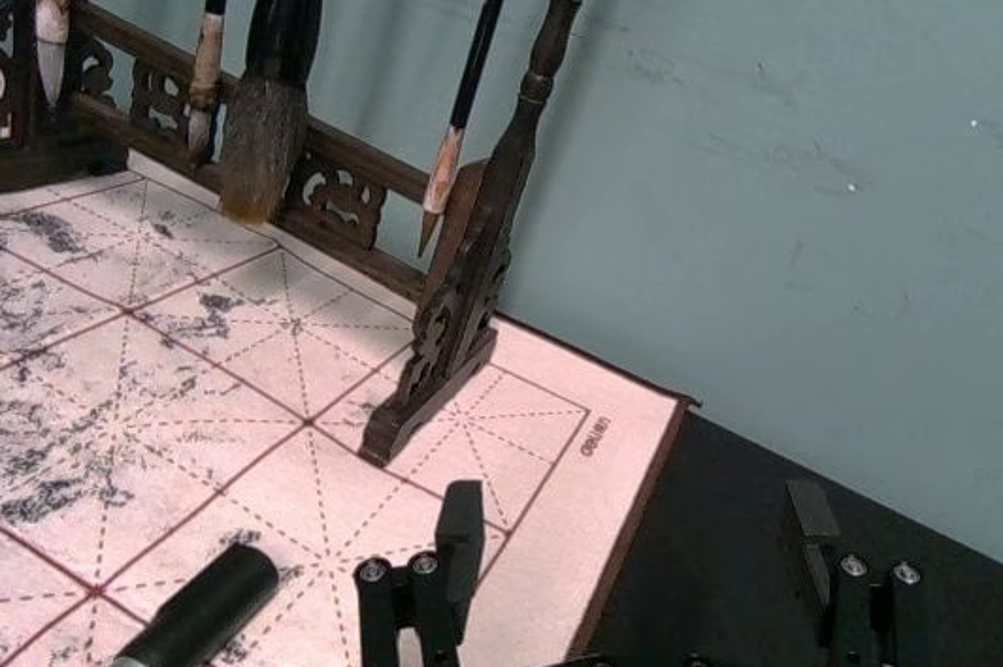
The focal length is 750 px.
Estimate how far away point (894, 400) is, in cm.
40.4
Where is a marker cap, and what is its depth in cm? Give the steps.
Location: (172, 647)
Endpoints: (179, 592), (227, 639)
Span in pixels = sqrt((227 - 179)^2 + (639 - 592)^2) = 67 px
Physical span ≈ 2.0 cm
Distance from the camera = focal length * physical span / span in pixels = 750 * 2.0 / 67 = 22.4 cm
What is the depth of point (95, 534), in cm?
24.1
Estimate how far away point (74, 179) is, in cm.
40.4
